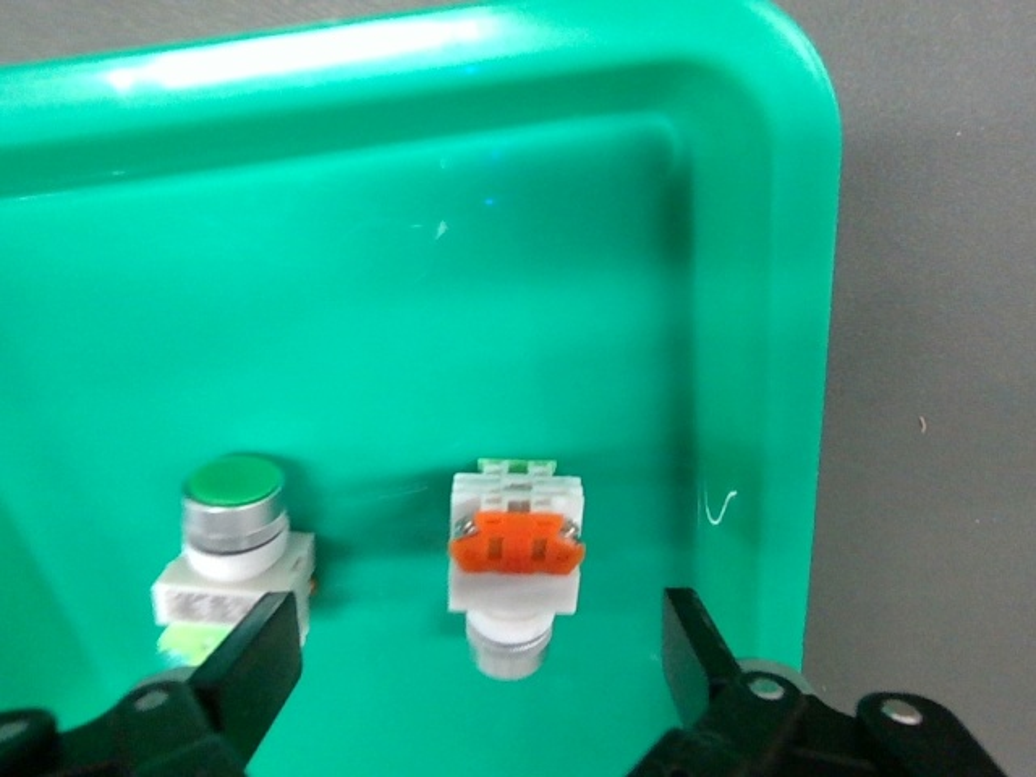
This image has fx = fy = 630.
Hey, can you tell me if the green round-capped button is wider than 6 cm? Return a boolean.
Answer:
false
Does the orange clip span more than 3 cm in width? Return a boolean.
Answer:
false
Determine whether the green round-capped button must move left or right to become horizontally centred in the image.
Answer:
right
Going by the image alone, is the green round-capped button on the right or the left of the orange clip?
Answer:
left
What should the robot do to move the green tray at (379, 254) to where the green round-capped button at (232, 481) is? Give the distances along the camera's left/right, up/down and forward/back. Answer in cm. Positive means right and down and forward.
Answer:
-5, 6, 2
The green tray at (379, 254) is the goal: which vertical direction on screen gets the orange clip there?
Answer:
up
